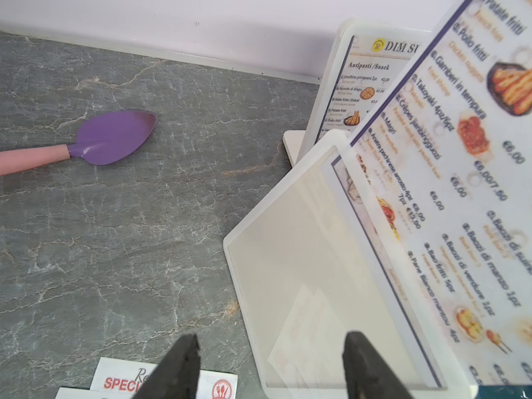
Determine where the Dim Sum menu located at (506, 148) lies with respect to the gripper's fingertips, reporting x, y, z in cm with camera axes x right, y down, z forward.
(10.7, -6.9, 2.9)

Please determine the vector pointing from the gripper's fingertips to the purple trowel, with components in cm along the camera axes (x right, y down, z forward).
(-20.7, -12.3, 28.1)

